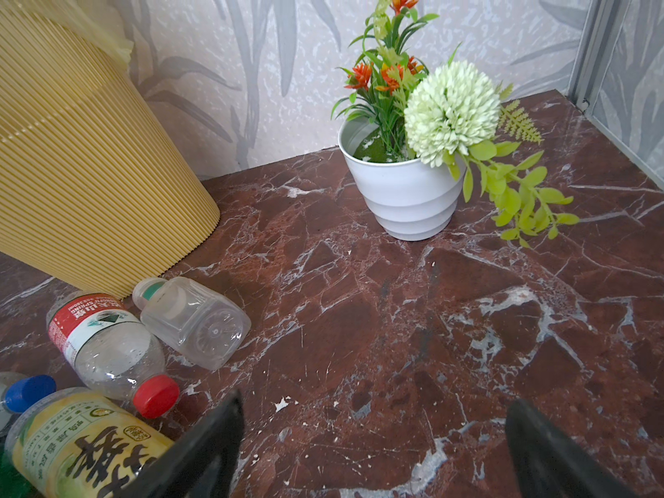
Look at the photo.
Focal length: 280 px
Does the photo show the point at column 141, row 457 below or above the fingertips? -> Below
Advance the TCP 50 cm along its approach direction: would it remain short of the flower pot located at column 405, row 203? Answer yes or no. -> No
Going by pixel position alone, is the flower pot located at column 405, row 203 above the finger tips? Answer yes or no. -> Yes
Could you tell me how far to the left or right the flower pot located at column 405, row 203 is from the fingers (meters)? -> 0.036 m to the right
